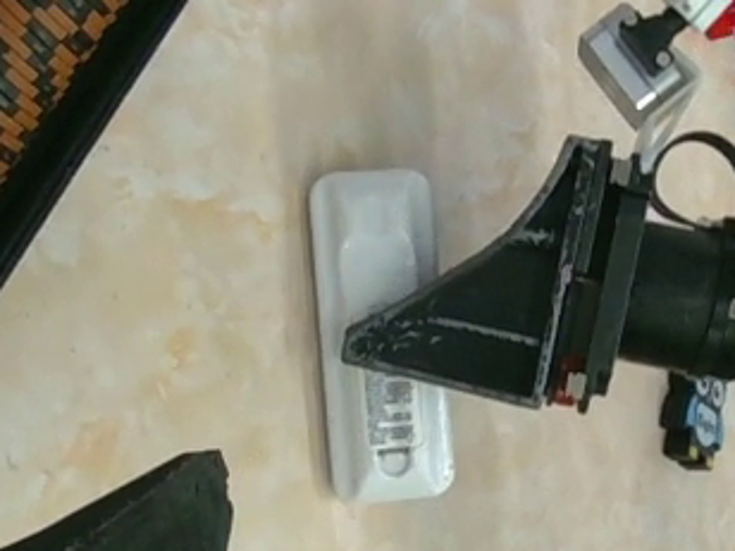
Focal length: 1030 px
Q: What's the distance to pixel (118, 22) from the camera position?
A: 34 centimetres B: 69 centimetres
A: A: 34 centimetres
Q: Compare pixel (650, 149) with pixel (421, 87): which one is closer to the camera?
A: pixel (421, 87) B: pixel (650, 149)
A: B: pixel (650, 149)
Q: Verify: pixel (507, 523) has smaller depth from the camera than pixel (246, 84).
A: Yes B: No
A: B: No
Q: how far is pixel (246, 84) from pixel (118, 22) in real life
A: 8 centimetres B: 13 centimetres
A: A: 8 centimetres
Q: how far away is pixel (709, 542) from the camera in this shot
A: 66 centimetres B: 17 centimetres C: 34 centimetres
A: A: 66 centimetres
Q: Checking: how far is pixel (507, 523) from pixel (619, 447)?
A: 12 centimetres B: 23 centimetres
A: A: 12 centimetres
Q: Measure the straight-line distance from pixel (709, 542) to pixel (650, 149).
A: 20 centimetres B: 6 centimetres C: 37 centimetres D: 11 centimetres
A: C: 37 centimetres
